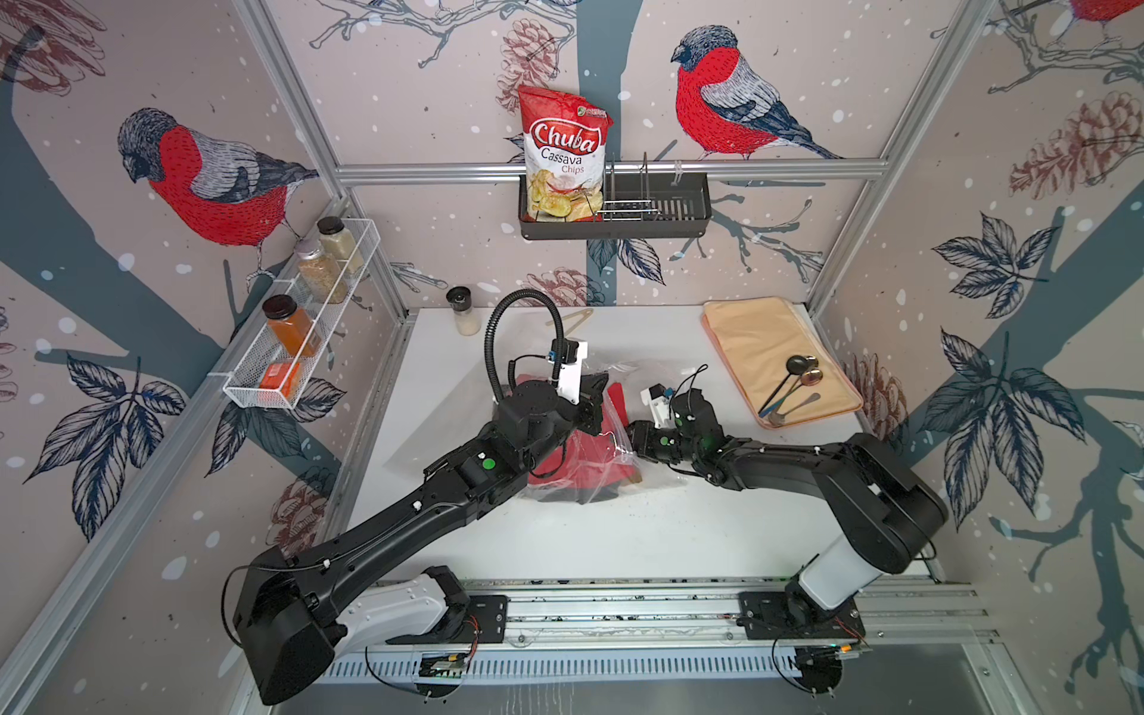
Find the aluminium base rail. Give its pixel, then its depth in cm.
(720, 633), 73.9 cm
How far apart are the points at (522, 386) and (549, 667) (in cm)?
50.5
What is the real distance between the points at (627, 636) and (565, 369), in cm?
48.8
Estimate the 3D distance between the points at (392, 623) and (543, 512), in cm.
35.9
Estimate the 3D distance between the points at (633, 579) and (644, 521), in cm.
10.6
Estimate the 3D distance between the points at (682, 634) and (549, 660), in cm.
22.6
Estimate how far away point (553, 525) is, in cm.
85.6
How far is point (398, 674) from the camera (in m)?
0.704
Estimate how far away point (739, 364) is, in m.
1.102
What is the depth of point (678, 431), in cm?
74.7
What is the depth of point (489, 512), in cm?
54.7
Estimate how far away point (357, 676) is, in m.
0.702
